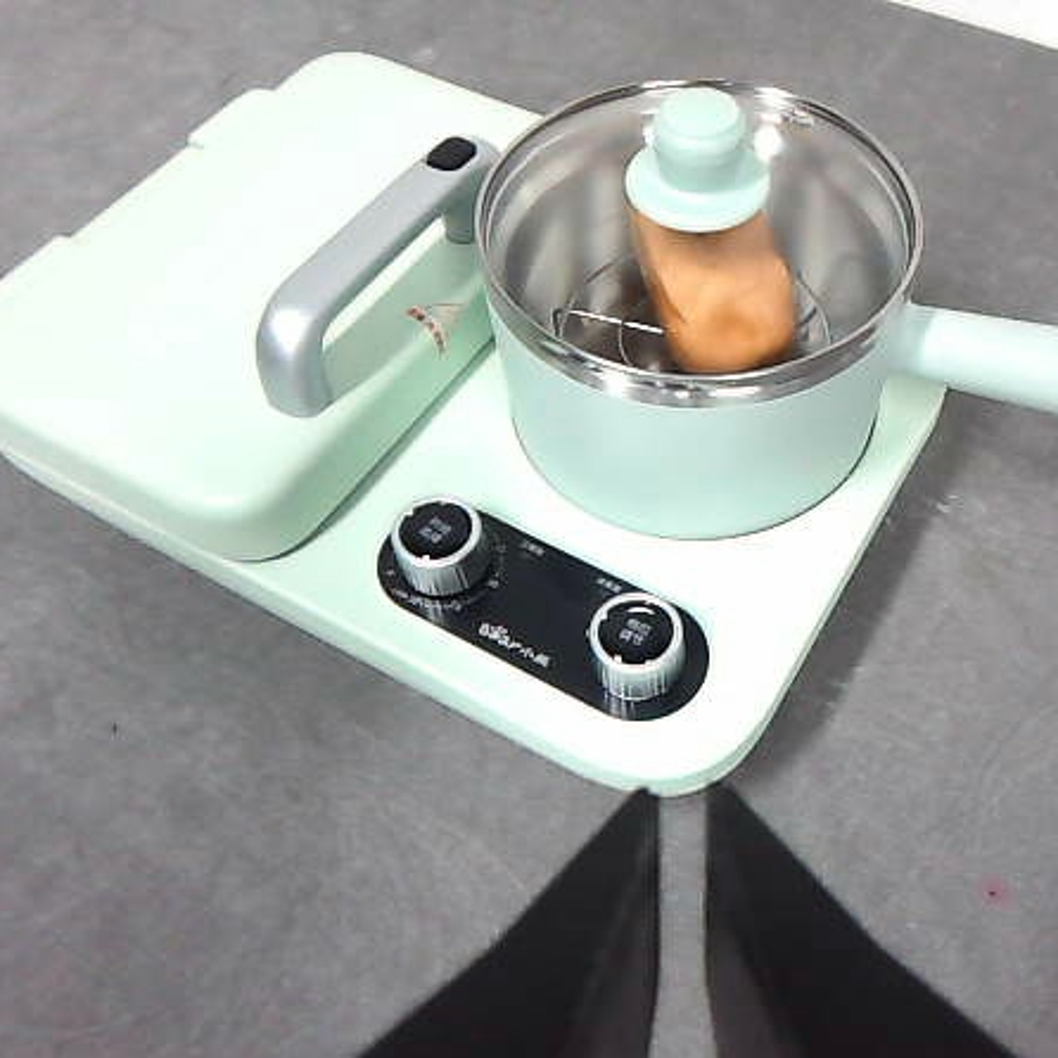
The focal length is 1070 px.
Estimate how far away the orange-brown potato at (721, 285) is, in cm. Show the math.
Physical span ≈ 5.0 cm
Endpoints: (652, 296), (790, 276)
Apparent span = √((790 − 652)² + (296 − 276)²) = 139 px
Distance from the camera = focal length × physical span / apparent span = 1070 × 5.0 / 139 = 38.5 cm
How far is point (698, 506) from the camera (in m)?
0.39
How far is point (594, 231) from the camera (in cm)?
42.4
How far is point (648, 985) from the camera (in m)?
0.11
